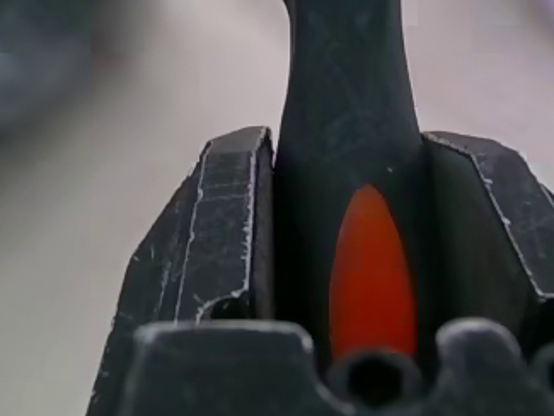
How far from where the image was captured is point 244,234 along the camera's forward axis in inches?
2.72

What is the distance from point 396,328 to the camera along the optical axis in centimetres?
7.7

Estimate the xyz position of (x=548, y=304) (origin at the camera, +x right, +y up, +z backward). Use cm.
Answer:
(2.5, -0.9, -6.2)

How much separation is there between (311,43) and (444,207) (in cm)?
3.2

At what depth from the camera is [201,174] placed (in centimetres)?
8.4

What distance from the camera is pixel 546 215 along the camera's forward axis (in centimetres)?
7.0

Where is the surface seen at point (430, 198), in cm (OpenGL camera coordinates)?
(2.1, 0.1, -9.0)

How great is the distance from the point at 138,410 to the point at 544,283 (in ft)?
0.124

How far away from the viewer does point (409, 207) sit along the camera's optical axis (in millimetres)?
88

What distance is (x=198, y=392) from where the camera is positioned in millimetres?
59

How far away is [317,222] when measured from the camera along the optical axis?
0.087 m

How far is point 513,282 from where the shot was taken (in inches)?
2.57

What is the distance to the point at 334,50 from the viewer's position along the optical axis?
0.319ft

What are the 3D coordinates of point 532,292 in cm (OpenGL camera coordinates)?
(2.4, -0.8, -6.3)
